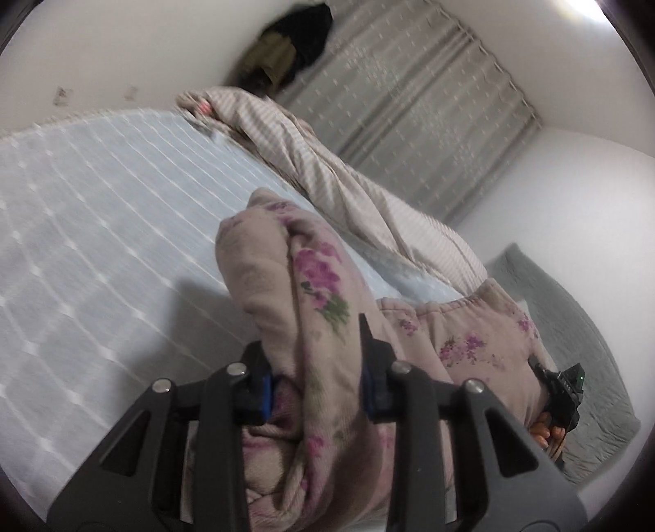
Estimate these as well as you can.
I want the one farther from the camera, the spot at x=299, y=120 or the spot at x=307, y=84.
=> the spot at x=307, y=84
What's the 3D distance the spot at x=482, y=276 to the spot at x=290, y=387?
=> 1.35 meters
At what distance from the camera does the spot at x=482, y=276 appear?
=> 1.11 meters
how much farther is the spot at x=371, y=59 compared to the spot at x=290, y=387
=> 1.65 meters
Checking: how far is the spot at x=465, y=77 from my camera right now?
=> 1.68 meters
